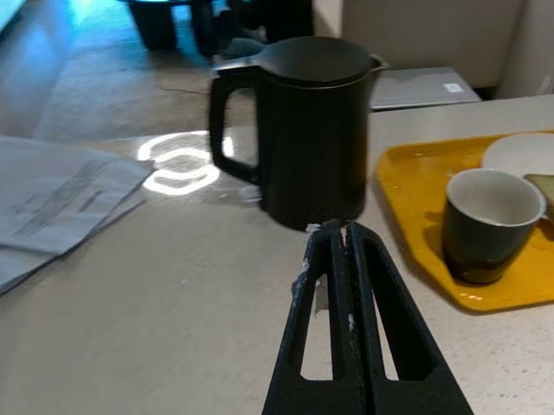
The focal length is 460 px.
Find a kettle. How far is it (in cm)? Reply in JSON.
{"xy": [306, 131], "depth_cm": 48.9}
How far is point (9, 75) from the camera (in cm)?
274.4
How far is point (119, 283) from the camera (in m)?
0.505
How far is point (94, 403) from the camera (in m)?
0.405
